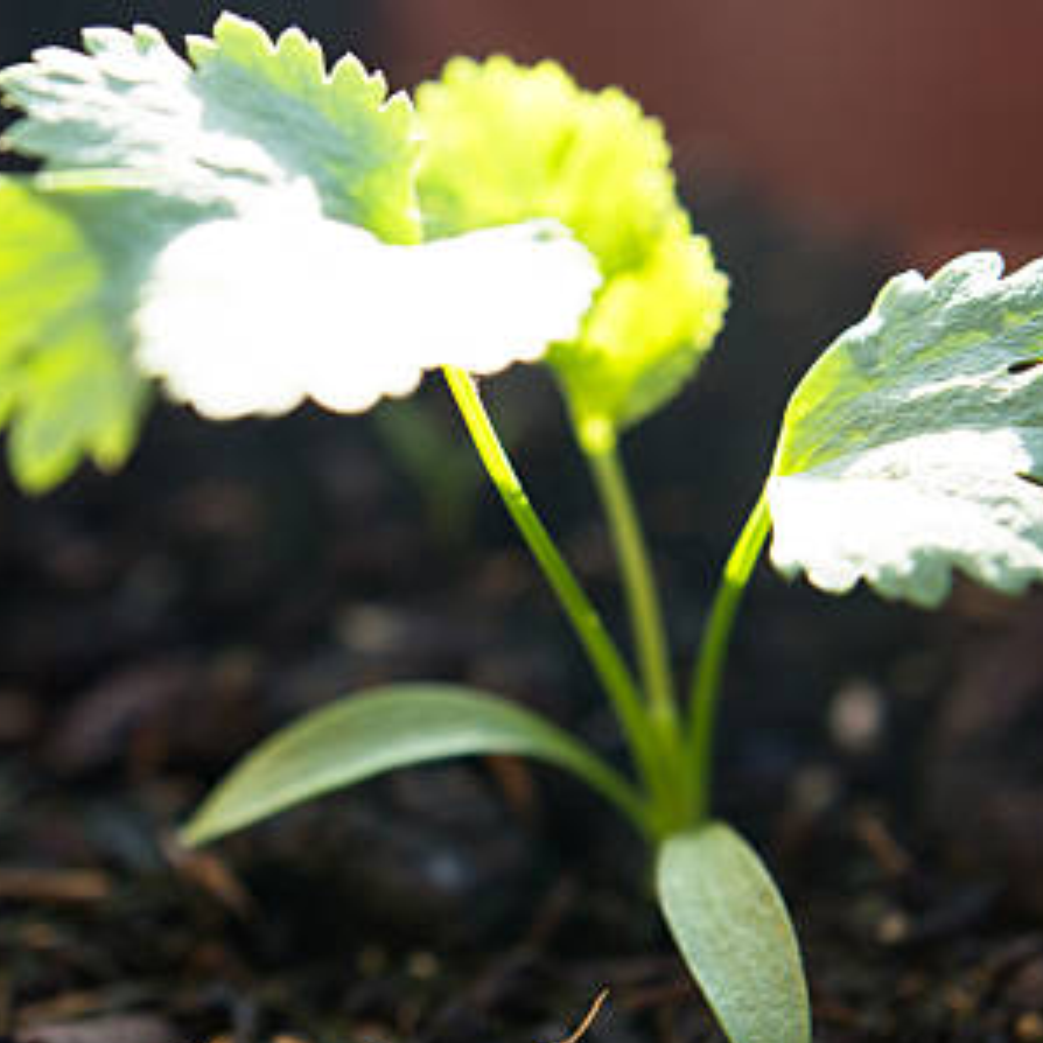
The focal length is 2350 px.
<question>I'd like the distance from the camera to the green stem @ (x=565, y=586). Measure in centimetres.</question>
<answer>9.2 cm</answer>
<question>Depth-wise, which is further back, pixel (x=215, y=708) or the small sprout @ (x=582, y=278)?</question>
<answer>pixel (x=215, y=708)</answer>
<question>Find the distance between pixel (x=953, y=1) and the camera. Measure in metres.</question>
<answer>0.130 m</answer>
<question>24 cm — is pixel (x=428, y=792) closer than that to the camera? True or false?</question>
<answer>true</answer>
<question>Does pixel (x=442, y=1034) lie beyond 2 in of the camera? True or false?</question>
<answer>true</answer>
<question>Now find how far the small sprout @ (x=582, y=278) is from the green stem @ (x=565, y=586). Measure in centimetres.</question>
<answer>1.5 cm</answer>
